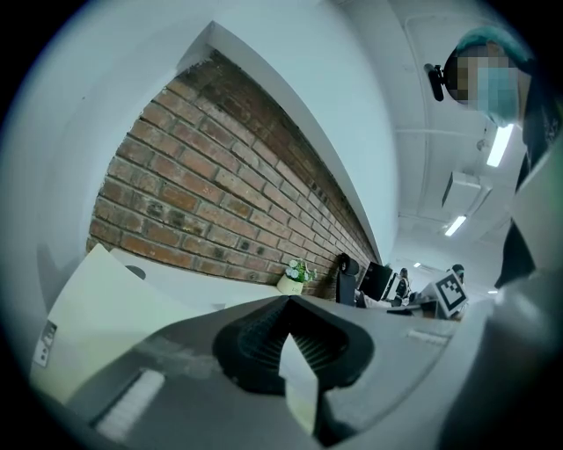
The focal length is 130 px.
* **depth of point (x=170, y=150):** 27.0 centimeters
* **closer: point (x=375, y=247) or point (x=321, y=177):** point (x=321, y=177)
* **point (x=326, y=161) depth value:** 59.8 centimeters
